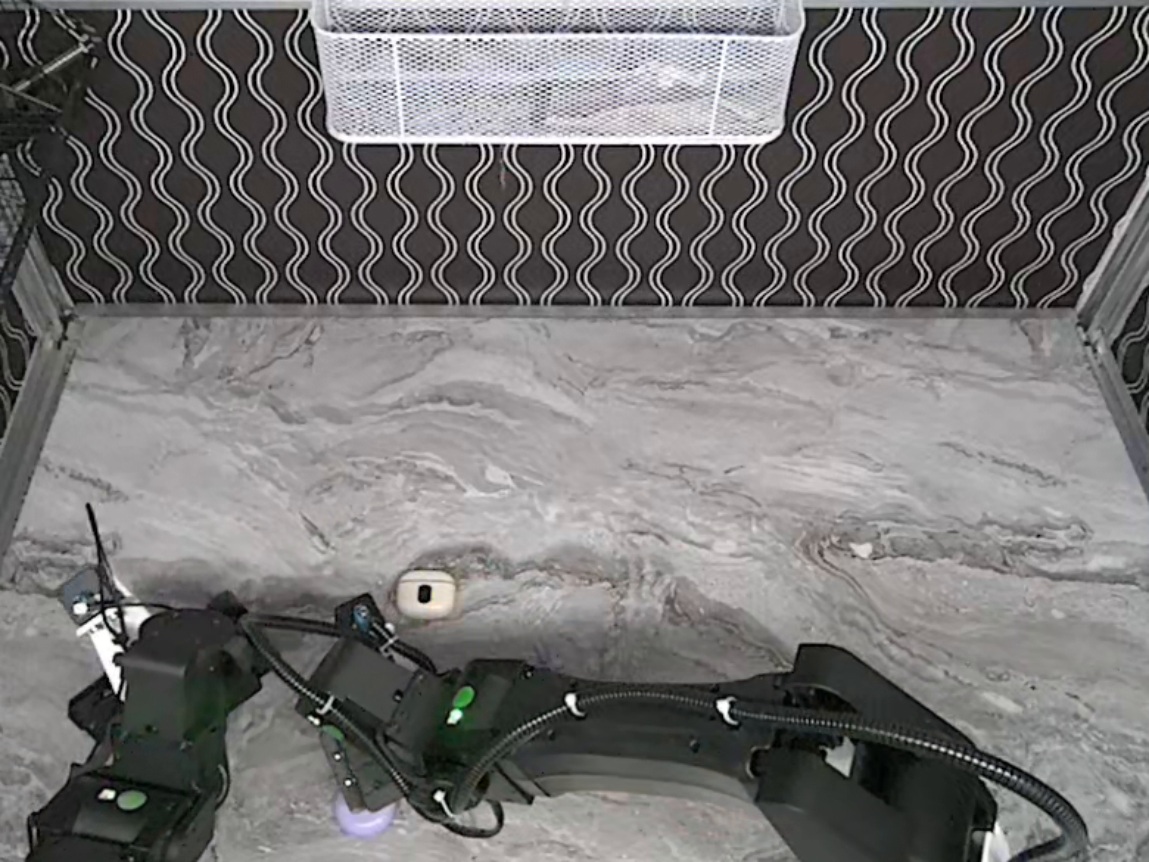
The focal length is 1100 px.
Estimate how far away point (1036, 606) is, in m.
1.005
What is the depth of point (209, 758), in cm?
68.1
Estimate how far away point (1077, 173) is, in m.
1.131
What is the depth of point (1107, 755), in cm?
91.4
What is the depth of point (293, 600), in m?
1.009
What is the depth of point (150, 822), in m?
0.614
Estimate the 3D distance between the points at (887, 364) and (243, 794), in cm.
77.7
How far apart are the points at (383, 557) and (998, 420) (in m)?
0.652
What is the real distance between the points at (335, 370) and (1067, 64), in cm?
78.1
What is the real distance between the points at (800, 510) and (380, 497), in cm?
41.0
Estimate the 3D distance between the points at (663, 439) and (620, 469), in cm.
6.4
